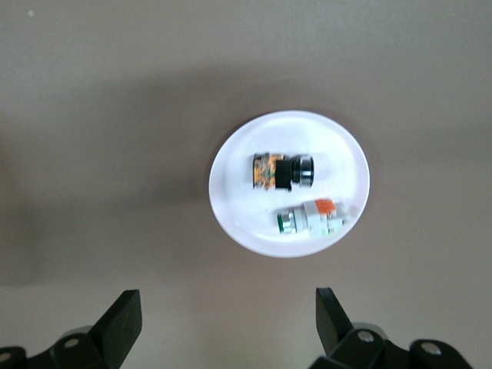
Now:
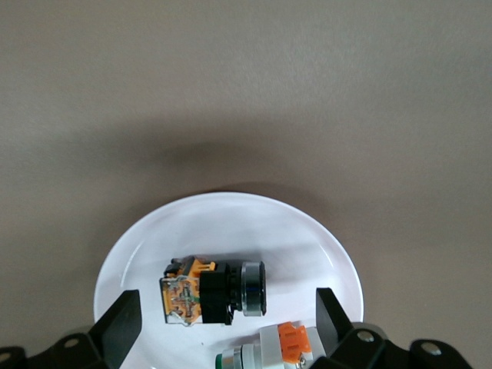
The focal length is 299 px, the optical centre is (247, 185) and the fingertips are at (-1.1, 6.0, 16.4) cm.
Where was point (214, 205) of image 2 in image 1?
[285, 119]
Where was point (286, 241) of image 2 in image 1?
[327, 146]
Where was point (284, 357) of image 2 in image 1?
[319, 212]
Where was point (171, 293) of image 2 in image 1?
[258, 170]
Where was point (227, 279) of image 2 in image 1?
[291, 165]
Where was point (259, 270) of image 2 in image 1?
[310, 161]
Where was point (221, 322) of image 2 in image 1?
[286, 188]
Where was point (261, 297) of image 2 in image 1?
[311, 176]
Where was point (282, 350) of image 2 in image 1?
[318, 209]
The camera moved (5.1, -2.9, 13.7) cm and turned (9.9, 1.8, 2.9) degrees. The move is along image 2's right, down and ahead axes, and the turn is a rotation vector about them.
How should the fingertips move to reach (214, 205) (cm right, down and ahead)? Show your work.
Same point in image 1: (285, 119)
Lens distortion: small
Corrected for the turn = (285, 119) rotated by (-9.9, -1.8, -2.9) degrees = (273, 170)
Disparity in x = 273 - 214 = 59 px
Pixels from centre = 273 - 247 = 26 px
Depth = (focal length * move right - pixels from centre * move ahead) / disparity = (299 * 5.1 - 26 * 13.7) / 59 = (1524.9 - 356.2) / 59 = 1168.7 / 59 = 19.8 cm
Right of the camera = (x - centre x) * depth / focal length = (214 - 247) * 19.8 / 299 = -2.2 cm
Down from the camera = (y - centre y) * depth / focal length = (205 - 185) * 19.8 / 299 = 1.3 cm
From the fingertips = (right, down, depth) - fingertips = (-2.2, 1.3, 19.8) - (-1.1, 6.0, 16.4) = (-1.1, -4.7, 3.4) cm
Between the fingers? no
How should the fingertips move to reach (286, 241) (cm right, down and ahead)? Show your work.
Same point in image 1: (327, 146)
Lens distortion: small
Corrected for the turn = (327, 146) rotated by (-9.9, -1.8, -2.9) degrees = (316, 194)
Disparity in y = 194 - 241 = -47 px
Pixels from centre = 194 - 185 = 9 px
Depth = (focal length * move down - pixels from centre * move ahead) / disparity = (299 * (-2.9) - 9 * 13.7) / (-47) = (-867.1 - 123.3) / (-47) = -990.4 / (-47) = 21.1 cm
Right of the camera = (x - centre x) * depth / focal length = (286 - 247) * 21.1 / 299 = 2.8 cm
Down from the camera = (y - centre y) * depth / focal length = (241 - 185) * 21.1 / 299 = 4.0 cm
From the fingertips = (right, down, depth) - fingertips = (2.8, 4.0, 21.1) - (-1.1, 6.0, 16.4) = (3.9, -2.0, 4.7) cm
Between the fingers? no
